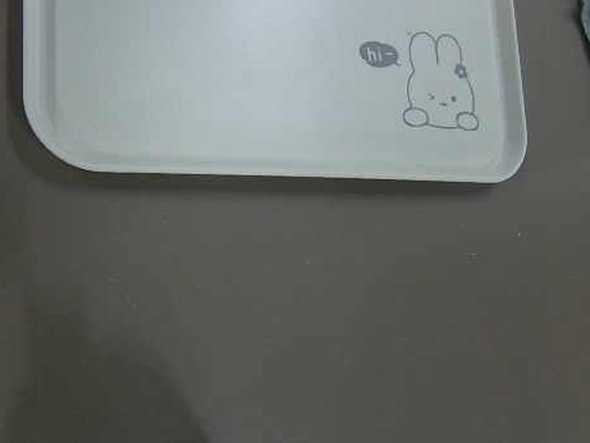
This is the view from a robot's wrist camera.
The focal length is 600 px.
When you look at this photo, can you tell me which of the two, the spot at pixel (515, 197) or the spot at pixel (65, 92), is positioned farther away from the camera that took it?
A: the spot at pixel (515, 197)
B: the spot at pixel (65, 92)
A: the spot at pixel (515, 197)
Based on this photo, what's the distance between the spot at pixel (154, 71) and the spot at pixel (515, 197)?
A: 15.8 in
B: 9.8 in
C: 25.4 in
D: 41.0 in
B: 9.8 in
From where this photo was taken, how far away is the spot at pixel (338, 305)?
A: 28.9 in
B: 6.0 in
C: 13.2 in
C: 13.2 in
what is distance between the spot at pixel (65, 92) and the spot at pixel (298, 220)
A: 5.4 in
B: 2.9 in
A: 5.4 in
